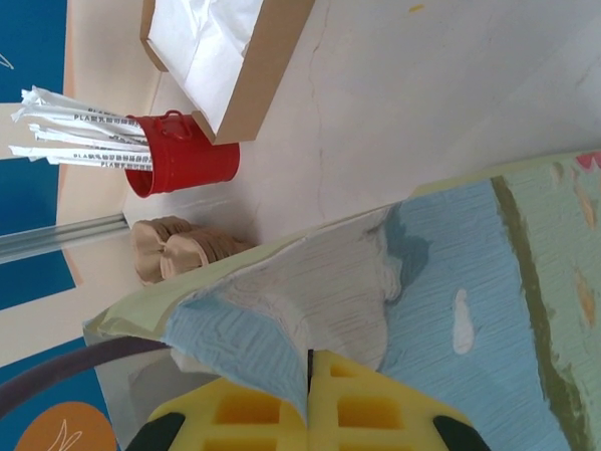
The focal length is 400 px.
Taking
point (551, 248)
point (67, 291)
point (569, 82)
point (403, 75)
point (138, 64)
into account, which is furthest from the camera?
point (67, 291)

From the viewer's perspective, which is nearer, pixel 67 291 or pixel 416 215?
pixel 416 215

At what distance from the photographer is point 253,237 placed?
0.523m

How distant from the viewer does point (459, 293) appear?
5.55 inches

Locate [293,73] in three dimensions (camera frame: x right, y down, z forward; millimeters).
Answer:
(-7, -154, 401)

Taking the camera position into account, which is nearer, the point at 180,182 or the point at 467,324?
the point at 467,324

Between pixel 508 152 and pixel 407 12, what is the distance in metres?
0.130

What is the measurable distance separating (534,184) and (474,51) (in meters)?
0.139

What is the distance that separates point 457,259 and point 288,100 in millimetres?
315

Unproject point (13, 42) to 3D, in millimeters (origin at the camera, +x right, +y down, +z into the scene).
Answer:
(-357, -227, 490)

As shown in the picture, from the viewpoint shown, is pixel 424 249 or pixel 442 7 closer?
pixel 424 249

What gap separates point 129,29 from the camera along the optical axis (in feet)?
1.813

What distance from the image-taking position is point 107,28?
21.08 inches

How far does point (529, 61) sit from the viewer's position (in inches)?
9.64

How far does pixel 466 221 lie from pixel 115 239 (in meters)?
0.957

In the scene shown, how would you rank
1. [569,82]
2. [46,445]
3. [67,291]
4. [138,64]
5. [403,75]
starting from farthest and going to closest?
[67,291], [46,445], [138,64], [403,75], [569,82]

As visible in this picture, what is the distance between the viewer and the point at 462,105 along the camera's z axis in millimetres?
282

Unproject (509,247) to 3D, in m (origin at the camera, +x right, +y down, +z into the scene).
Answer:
(0.085, 0.009, 0.159)

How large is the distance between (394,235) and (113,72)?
2.025 feet

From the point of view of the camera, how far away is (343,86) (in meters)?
0.358

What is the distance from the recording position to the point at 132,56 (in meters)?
0.592

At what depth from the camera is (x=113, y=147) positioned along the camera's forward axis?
459 millimetres

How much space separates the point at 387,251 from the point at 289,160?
1.065 ft
